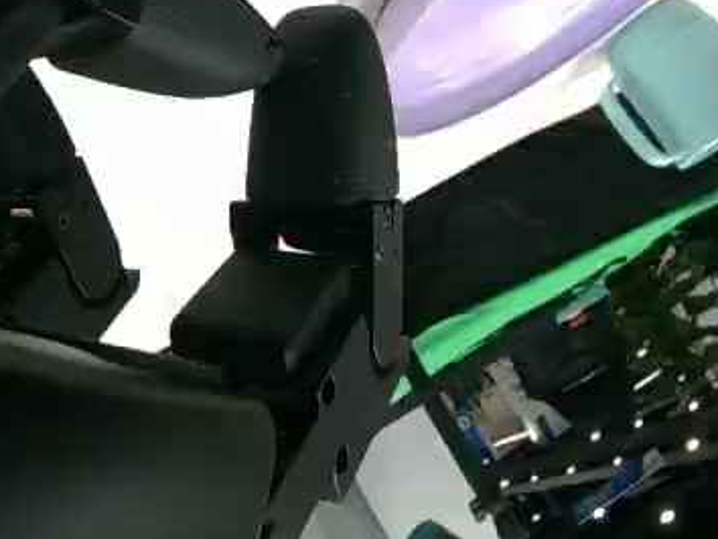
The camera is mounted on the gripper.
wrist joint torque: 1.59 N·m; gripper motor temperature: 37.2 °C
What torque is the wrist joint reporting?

The wrist joint torque is 1.59 N·m.

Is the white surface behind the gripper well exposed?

No, it is so bright that it looks washed out.

Quick one: depth of the point seen at (680, 90)? Report lengths in m. Leave out the unit.

0.51

What's the length of the vector from the point seen at (680, 90) to the spot at (564, 485)? Report lengths in m. Leave out the unit.

5.05

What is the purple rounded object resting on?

A bright white surface

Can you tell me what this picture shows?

A tilted close-up of black robotic gripper parts in front of a bright white surface, with a purple rounded object, a pale teal object, a green strip and a dark background dotted with lights.

